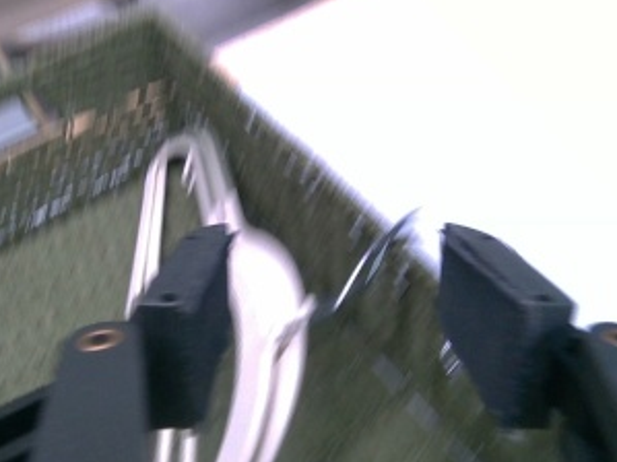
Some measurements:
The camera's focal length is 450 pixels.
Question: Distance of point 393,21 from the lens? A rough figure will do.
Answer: 19 inches

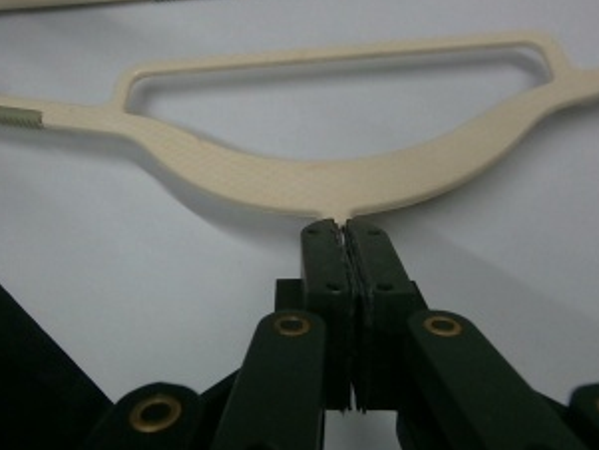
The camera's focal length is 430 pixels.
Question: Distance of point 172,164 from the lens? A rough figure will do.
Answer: 5 inches

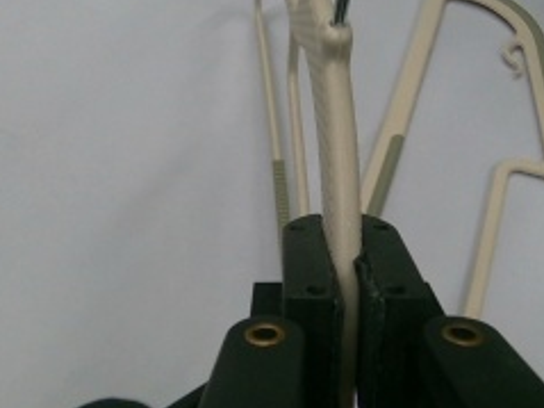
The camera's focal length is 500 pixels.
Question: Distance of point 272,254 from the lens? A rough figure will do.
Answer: 9 inches

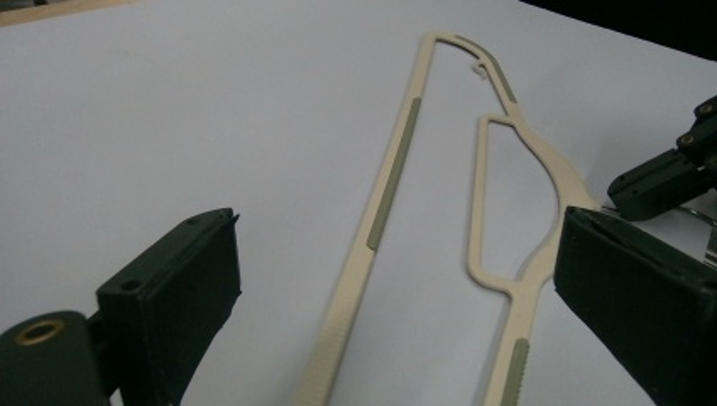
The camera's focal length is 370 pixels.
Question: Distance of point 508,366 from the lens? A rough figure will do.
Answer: 6 inches

